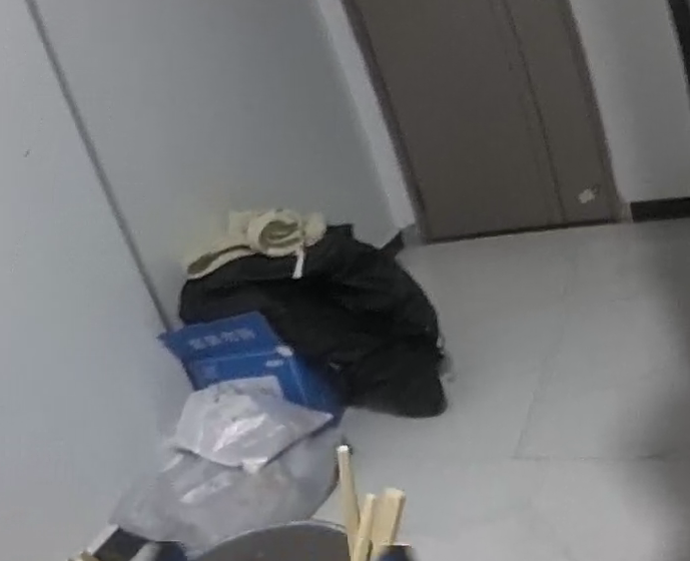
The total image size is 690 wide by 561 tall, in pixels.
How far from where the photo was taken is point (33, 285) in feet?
3.58

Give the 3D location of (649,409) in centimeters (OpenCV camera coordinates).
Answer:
(63.1, 23.6, 114.1)

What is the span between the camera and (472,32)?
2216 mm

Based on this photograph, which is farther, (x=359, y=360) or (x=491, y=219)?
(x=491, y=219)

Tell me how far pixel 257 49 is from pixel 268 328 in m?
1.08

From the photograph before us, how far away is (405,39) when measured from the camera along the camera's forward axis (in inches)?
92.16

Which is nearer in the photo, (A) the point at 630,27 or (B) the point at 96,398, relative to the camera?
(B) the point at 96,398

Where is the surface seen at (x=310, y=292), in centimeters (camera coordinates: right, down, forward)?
(-7.1, 2.4, 130.5)

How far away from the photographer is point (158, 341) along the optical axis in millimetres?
1361

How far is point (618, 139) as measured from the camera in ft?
7.02

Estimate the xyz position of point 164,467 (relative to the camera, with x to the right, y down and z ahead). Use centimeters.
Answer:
(-40.3, 41.2, 129.4)

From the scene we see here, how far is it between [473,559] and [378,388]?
1.603 feet

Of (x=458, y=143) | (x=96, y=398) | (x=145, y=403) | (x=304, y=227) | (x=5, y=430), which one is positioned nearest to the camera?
(x=5, y=430)

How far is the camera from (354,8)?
2.35 m

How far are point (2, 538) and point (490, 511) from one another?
89.4 cm

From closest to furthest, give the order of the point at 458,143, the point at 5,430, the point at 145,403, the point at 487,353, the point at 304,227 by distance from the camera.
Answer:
1. the point at 5,430
2. the point at 145,403
3. the point at 304,227
4. the point at 487,353
5. the point at 458,143

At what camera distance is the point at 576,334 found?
1532 millimetres

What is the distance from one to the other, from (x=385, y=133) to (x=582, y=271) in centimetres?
101.6

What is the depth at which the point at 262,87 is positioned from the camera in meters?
1.90

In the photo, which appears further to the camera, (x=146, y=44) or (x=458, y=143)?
(x=458, y=143)

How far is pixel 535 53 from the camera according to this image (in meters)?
2.14

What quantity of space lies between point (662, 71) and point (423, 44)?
918mm

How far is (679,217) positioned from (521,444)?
4.697ft
